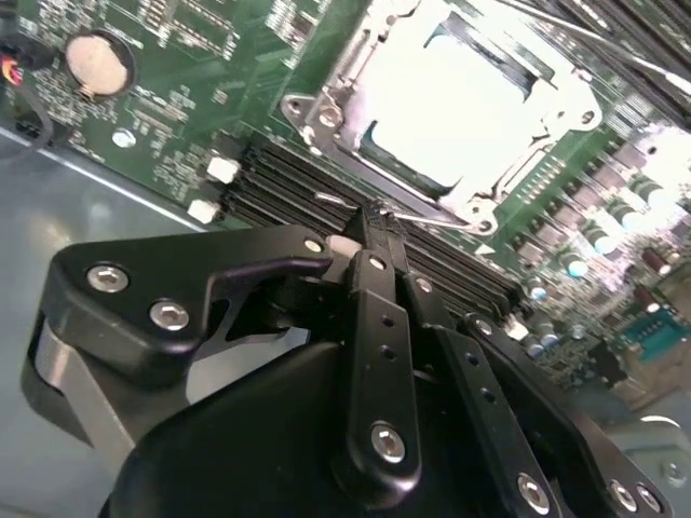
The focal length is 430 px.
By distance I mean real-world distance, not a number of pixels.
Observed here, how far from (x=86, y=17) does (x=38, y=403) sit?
133 mm

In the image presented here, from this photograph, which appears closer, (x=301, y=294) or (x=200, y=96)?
(x=301, y=294)

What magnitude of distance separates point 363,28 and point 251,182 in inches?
2.79

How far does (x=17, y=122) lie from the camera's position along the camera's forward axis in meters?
0.157

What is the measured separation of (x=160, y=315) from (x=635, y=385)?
0.224 m

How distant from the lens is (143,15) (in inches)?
5.70

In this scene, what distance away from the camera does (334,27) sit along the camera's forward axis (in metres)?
0.145

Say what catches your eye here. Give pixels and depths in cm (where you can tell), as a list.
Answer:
- coin battery [98,64]: 14.8 cm
- silvery cpu cover [346,103]: 15.3 cm
- thin wire locking lever [443,219]

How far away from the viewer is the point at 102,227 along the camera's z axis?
16.2cm

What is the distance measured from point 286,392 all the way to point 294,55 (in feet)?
0.402

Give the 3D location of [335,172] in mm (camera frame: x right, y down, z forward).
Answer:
(-3, -34, 173)

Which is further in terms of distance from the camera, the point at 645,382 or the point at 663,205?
the point at 645,382

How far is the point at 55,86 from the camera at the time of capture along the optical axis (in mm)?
159

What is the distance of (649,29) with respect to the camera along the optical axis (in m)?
0.141

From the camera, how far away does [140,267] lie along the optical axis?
75 millimetres

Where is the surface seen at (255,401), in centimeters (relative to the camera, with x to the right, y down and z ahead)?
(-1.4, 2.3, 6.7)

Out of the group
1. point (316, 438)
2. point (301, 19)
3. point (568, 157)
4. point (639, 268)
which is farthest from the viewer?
point (639, 268)

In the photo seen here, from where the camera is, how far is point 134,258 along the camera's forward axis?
7.6 cm
